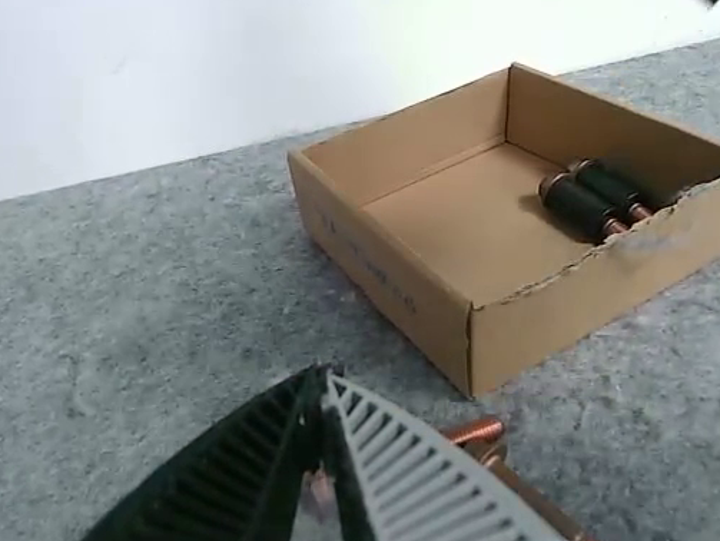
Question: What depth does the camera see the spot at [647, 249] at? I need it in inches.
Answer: 10.1 inches.

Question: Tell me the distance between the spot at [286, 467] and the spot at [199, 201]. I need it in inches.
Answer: 12.1 inches.

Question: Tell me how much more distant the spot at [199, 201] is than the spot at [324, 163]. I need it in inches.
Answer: 2.3 inches.

